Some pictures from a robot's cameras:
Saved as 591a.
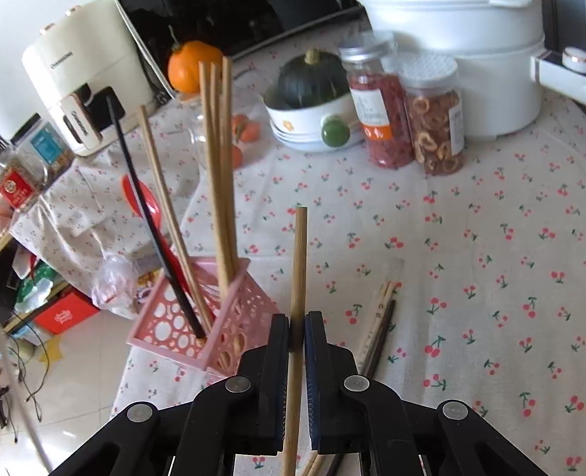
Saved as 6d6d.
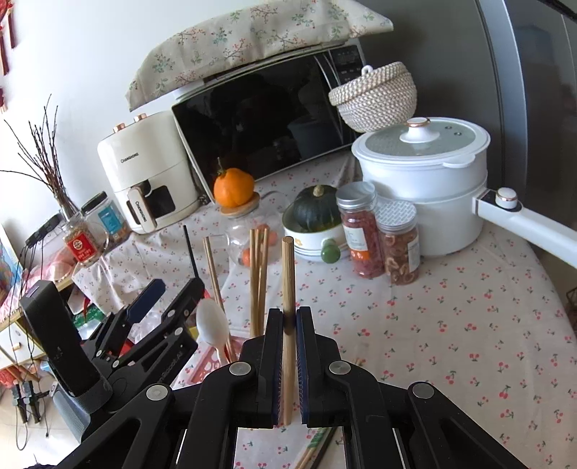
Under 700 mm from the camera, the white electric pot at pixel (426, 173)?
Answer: yes
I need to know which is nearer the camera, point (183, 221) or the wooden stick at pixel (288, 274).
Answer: the wooden stick at pixel (288, 274)
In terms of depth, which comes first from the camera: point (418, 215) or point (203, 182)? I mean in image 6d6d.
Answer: point (418, 215)
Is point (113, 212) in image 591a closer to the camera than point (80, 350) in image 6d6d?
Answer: no
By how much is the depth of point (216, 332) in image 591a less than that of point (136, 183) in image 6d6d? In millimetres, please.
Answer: 410 mm
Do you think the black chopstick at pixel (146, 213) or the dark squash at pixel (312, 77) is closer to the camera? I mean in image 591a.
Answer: the black chopstick
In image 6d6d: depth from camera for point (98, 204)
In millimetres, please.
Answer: 611 mm
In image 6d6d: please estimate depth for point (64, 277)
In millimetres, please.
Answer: 653 mm
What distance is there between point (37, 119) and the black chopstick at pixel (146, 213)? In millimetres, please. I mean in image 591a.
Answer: 596 mm
